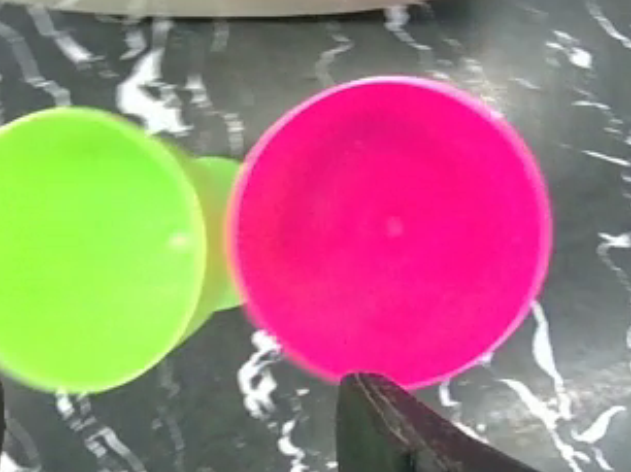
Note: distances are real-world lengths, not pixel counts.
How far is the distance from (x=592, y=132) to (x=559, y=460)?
14.7 centimetres

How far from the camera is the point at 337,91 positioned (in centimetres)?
21.9

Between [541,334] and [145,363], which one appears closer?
[145,363]

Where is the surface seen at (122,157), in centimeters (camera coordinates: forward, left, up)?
(23.3, 5.6, 2.3)

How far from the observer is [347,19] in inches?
15.06

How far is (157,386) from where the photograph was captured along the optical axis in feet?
1.31

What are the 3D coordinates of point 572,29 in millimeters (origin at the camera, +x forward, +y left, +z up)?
(370, -108, 88)

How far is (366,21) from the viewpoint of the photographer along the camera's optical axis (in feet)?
1.25

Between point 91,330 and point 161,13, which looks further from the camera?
point 161,13

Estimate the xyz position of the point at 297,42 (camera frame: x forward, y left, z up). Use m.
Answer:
(0.385, 0.009, 0.089)

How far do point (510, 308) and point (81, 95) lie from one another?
0.26 metres

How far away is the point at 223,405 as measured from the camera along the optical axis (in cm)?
39.6

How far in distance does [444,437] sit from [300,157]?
0.14 meters

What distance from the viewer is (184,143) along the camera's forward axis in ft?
1.29

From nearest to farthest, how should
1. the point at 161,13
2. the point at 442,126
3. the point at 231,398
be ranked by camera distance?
the point at 442,126 < the point at 161,13 < the point at 231,398

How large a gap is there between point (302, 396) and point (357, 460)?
265 mm

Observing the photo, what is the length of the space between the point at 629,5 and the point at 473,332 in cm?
20.8

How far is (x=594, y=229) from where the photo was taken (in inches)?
14.66

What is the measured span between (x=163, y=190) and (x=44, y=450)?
9.32 inches

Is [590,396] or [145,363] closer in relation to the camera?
[145,363]

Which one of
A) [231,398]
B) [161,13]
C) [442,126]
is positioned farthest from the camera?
[231,398]

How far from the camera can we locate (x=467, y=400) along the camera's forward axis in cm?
38.1

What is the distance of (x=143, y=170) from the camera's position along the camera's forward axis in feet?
0.77
